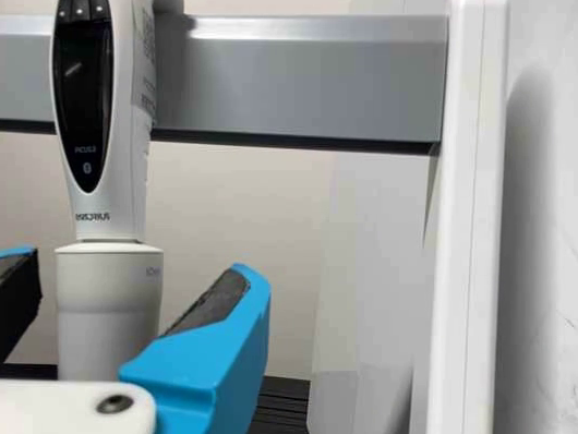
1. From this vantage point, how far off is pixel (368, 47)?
The distance between the camera and pixel (368, 47) comes out to 18.7 centimeters.
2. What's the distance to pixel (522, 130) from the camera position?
Pixel (522, 130) has a depth from the camera of 20.3 centimeters.
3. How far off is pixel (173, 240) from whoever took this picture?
The distance between the camera and pixel (173, 240) comes out to 91.6 centimeters.
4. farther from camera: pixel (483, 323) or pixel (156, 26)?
When pixel (483, 323) and pixel (156, 26) are compared by camera distance, the farther is pixel (156, 26).
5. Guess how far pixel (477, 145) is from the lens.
The distance from the camera to pixel (477, 145) is 17.0 centimeters.
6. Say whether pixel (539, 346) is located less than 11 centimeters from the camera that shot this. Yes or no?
No.
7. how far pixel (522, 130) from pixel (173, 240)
Going straight from pixel (522, 130) to pixel (173, 240) covers 78.6 centimeters.
